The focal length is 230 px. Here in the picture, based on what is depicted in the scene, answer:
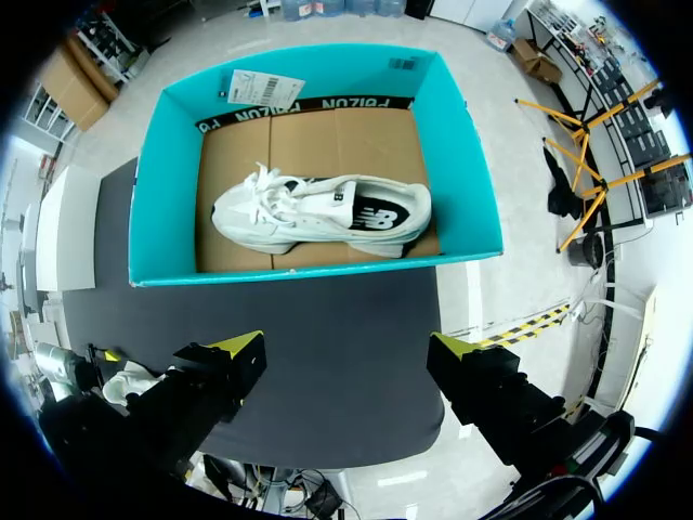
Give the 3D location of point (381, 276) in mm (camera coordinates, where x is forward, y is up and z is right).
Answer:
(335, -31, 49)

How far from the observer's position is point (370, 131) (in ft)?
1.13

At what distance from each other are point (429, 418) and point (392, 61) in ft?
1.91

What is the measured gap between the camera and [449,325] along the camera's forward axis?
3.630 ft

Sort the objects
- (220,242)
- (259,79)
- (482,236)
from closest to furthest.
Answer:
(482,236) → (259,79) → (220,242)

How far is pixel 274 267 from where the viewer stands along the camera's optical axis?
0.33 metres

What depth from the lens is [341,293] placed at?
0.33 metres

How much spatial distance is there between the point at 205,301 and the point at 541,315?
181.0 cm

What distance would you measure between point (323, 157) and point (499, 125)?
5.424 ft

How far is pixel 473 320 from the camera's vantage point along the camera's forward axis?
1113 mm

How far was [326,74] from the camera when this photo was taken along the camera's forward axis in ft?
0.83

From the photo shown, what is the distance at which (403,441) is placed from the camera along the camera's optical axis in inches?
12.56

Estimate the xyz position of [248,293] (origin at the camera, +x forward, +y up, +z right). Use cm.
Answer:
(32.7, -5.8, -15.4)

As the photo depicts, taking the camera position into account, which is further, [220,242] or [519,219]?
[519,219]

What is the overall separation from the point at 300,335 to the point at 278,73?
0.39 metres

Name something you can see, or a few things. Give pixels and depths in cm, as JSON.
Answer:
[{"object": "shoebox", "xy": [162, 184], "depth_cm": 23.1}, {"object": "paper tag", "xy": [263, 86], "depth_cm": 25.6}]

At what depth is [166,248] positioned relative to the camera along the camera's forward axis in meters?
0.24

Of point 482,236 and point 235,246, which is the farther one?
point 235,246
